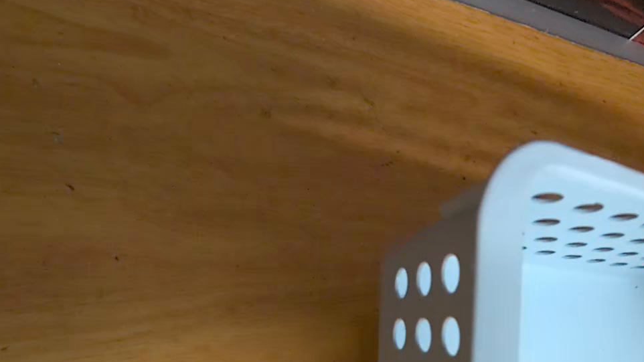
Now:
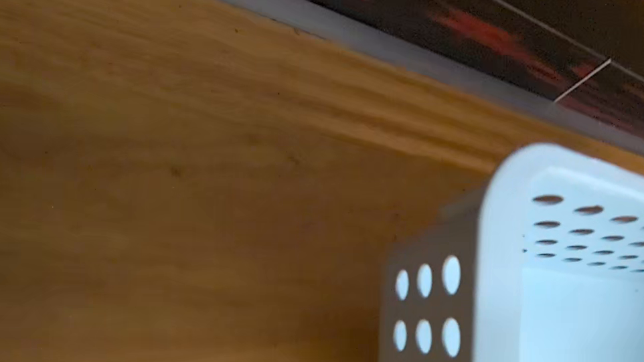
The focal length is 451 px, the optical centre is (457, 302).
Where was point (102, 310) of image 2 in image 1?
[209, 238]
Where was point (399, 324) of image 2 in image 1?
on the gripper
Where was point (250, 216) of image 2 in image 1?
[330, 155]
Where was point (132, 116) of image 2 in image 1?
[228, 63]
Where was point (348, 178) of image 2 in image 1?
[420, 119]
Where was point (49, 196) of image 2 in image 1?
[164, 136]
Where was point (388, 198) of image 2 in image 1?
[458, 139]
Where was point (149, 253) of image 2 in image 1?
[246, 188]
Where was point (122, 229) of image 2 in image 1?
[222, 166]
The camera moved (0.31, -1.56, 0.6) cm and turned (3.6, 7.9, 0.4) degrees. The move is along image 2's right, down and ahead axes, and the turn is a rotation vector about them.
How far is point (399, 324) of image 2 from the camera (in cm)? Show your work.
In image 1: it moves with the camera, so can't triangulate
Estimated depth ~ 14.2 cm
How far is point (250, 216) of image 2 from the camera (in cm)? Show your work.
In image 1: (330, 155)
Lens distortion: small, but non-square pixels can throw off triangulation
Estimated depth ~ 20.1 cm
